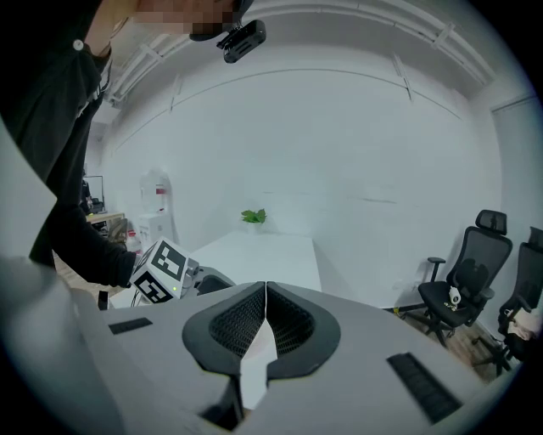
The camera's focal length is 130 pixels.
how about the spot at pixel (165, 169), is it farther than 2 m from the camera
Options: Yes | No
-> No
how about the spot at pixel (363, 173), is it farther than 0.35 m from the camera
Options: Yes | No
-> Yes
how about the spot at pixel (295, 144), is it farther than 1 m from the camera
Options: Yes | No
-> No
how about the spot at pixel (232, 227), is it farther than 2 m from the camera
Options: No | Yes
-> No
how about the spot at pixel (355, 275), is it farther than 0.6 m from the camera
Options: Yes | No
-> Yes
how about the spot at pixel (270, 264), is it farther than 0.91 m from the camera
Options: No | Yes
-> No
